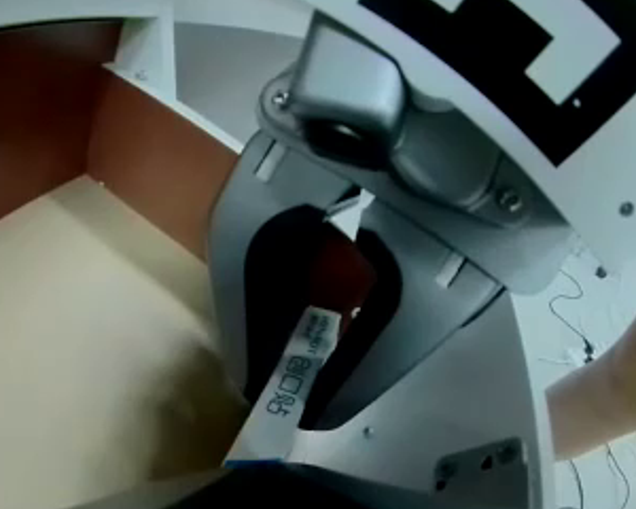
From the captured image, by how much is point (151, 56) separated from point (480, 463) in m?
0.283

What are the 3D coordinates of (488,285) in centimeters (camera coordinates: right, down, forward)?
(6.7, 1.0, 12.3)

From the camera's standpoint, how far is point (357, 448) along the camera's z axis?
0.152 m

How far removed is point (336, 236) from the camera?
0.689ft

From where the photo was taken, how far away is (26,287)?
0.152 m

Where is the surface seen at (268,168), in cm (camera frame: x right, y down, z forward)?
(-1.9, -3.5, 12.7)

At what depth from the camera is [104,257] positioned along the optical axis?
20.2cm

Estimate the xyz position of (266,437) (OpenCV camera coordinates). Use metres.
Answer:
(-0.019, 0.076, 0.118)

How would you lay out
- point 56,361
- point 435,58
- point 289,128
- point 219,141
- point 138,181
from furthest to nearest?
point 138,181 → point 219,141 → point 56,361 → point 289,128 → point 435,58

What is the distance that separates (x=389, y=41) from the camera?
0.082 metres

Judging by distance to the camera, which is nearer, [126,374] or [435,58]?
[435,58]

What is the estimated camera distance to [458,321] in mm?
124

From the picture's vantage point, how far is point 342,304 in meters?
0.236

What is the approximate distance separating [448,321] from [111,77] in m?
0.253

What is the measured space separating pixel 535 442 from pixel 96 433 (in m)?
0.205

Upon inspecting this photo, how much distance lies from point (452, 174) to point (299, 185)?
0.055m

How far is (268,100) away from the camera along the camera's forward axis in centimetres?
11.6

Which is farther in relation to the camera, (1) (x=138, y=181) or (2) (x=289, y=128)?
(1) (x=138, y=181)

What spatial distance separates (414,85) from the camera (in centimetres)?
8.6

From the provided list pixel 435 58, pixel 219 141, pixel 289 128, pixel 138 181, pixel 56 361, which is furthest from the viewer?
pixel 138 181

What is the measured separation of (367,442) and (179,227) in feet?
0.674

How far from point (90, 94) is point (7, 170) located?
0.268ft

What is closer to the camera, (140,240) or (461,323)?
(461,323)
